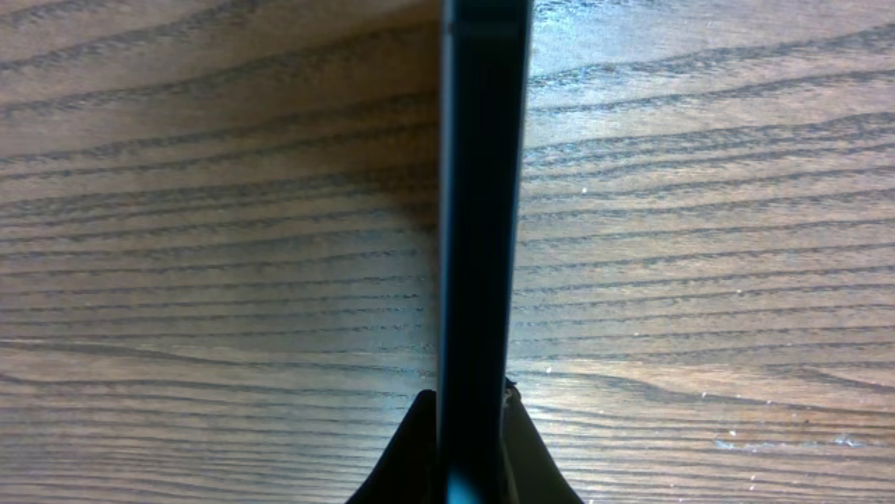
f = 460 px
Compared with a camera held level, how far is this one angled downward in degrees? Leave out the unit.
67
